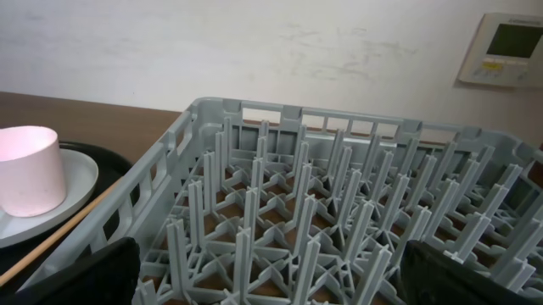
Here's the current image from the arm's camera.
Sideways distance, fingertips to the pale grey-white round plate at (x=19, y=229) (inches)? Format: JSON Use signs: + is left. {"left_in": 10.7}
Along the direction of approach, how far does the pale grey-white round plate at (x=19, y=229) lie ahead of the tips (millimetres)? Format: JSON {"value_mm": 160}
